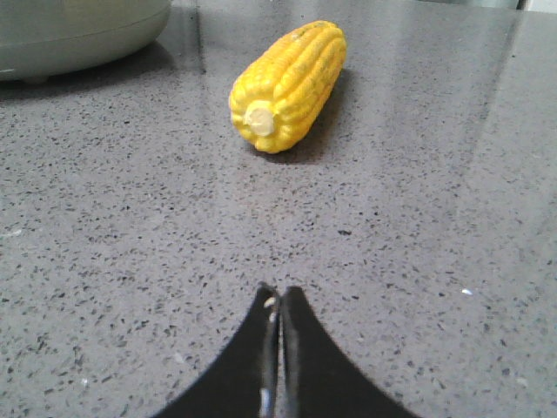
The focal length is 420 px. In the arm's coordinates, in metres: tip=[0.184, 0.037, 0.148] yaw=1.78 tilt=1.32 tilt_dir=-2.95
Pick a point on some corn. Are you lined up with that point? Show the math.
Corn: pixel (289, 84)
Spot straight below the gripper: (278, 389)
Gap right in the picture ≈ 0.005 m
Gap up in the picture ≈ 0.146 m
Picture right, in the arm's axes = (cos(yaw), sin(yaw)) = (cos(1.78), sin(1.78)) = (-0.208, 0.978)
Picture up, in the arm's axes = (-sin(yaw), cos(yaw)) = (-0.978, -0.208)
Move = gap right · picture right + gap up · picture up = 0.005 · (-0.208, 0.978) + 0.146 · (-0.978, -0.208) = (-0.144, -0.025) m
Target = tip + move = (0.184, 0.037) + (-0.144, -0.025) = (0.040, 0.012) m
Distance to move = √((-0.144)² + (-0.025)²) = 0.146 m
Lined up (within 0.02 m)? 0.146 ≥ 0.02, so no
